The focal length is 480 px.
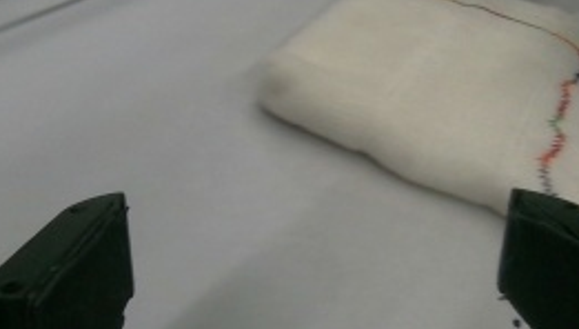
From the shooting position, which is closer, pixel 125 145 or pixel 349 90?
pixel 125 145

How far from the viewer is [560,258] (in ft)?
0.263

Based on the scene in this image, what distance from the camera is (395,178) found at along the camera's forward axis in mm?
180

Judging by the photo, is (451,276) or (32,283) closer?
(32,283)

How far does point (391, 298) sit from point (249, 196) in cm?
5.7

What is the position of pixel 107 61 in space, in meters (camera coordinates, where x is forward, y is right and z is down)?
(0.190, -0.073, -0.041)

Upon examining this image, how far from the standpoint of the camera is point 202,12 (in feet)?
0.719

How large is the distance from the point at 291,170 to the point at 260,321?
5.7 cm

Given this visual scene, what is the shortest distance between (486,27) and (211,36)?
128 millimetres

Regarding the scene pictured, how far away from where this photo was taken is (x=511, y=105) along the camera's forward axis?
202 millimetres

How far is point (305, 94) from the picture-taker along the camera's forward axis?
18.8 cm

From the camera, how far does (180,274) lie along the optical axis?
0.465 feet

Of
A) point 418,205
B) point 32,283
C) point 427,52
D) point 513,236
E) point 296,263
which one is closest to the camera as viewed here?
point 32,283

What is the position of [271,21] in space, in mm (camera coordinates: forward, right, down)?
(224, -8, -66)

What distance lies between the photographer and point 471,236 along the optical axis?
0.559 ft

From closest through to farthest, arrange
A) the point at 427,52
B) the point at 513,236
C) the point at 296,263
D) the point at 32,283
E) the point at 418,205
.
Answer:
the point at 32,283
the point at 513,236
the point at 296,263
the point at 418,205
the point at 427,52

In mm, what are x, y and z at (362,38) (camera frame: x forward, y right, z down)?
(210, 31, -53)

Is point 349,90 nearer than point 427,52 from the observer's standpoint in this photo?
Yes

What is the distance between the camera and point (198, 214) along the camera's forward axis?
0.155 metres

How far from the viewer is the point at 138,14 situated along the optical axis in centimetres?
21.0

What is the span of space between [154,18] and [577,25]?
20.9 cm

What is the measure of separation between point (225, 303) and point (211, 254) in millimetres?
16

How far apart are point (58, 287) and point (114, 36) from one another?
0.158 m
